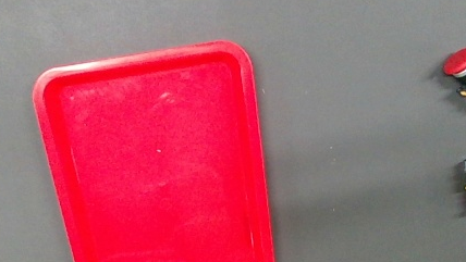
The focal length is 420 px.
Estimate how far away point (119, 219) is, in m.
0.57
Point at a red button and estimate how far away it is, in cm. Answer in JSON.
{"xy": [462, 59], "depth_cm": 50.3}
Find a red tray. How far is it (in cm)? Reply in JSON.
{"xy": [152, 133], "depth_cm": 54.3}
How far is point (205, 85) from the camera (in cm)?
52.6
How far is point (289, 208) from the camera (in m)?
0.57
